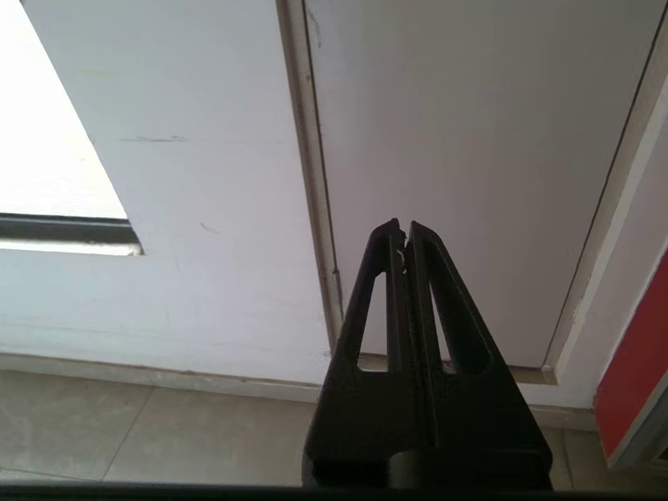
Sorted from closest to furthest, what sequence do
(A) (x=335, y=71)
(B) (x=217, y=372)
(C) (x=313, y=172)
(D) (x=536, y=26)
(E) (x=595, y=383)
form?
(D) (x=536, y=26) → (A) (x=335, y=71) → (C) (x=313, y=172) → (E) (x=595, y=383) → (B) (x=217, y=372)

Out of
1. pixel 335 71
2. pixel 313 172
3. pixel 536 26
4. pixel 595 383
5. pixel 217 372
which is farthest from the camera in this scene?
pixel 217 372

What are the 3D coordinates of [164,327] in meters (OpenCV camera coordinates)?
(-0.441, 0.201, 1.212)

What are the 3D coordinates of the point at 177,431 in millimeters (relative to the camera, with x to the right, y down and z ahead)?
(-434, 505, 1282)

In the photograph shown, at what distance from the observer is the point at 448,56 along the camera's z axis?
2.249 feet

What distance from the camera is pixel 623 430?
2.942 feet

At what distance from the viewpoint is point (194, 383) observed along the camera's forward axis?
1347 mm

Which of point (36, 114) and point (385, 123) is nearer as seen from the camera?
point (385, 123)

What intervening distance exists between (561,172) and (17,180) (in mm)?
1146

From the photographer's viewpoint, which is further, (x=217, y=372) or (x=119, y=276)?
(x=217, y=372)

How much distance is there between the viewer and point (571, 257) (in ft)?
2.86

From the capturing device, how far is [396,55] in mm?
701

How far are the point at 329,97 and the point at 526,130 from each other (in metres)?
0.33

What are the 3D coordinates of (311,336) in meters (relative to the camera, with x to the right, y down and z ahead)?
(-0.054, 0.213, 1.129)

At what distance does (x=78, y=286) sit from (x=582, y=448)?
134.0 cm

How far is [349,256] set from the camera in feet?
3.22

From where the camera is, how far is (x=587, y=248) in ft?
2.80

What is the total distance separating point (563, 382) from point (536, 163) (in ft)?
1.97

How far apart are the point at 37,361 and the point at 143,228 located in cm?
78.5

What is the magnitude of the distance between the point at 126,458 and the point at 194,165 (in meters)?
0.86

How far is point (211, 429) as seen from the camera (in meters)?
1.27

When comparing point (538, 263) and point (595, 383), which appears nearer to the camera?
point (538, 263)

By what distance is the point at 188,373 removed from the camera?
4.379 feet
